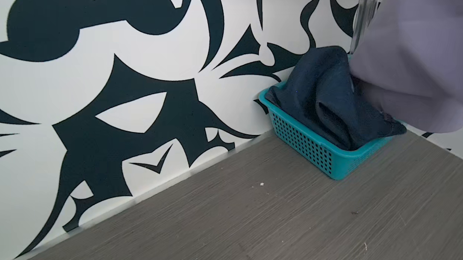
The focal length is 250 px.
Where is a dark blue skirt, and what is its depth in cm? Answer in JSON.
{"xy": [327, 100], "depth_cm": 38.9}
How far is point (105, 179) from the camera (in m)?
0.466
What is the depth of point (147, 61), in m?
0.422
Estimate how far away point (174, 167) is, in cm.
54.8
